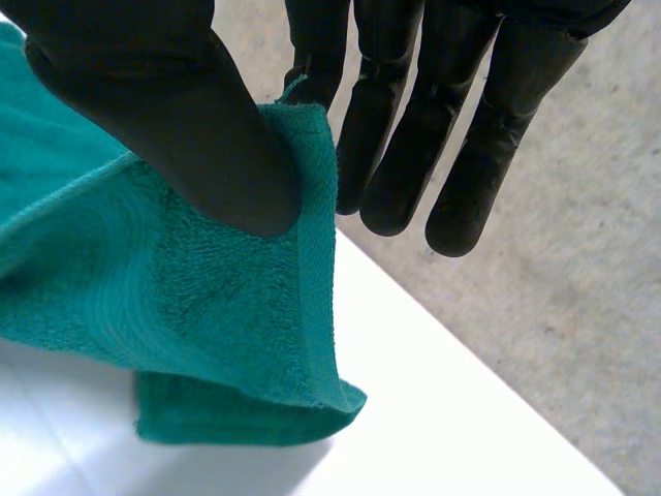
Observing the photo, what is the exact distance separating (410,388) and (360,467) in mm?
149

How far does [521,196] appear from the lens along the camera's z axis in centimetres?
59.0

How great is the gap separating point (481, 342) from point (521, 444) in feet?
0.55

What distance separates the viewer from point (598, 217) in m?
0.55

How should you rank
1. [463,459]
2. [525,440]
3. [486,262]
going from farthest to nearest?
[486,262] → [525,440] → [463,459]

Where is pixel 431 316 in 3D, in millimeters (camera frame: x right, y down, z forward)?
(168, 116, 657)

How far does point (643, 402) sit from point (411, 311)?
330 mm

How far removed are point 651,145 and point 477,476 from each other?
461 mm

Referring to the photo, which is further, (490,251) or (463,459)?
(490,251)

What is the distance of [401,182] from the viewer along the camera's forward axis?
0.415 ft

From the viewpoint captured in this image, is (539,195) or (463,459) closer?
(463,459)

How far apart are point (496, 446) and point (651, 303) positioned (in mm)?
291

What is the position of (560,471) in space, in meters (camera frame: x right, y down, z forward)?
(0.290, 0.282, 0.500)

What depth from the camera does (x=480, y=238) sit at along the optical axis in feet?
2.04

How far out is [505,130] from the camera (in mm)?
117

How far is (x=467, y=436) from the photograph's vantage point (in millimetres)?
440

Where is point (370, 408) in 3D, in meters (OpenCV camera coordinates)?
(0.041, 0.156, 0.386)

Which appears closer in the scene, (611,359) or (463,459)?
(463,459)

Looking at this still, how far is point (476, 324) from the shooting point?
637 millimetres

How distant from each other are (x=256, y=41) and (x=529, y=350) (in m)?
0.71

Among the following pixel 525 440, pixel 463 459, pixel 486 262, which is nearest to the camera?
pixel 463 459

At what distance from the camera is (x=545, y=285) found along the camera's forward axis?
58.7 cm

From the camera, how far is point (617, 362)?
0.56 metres
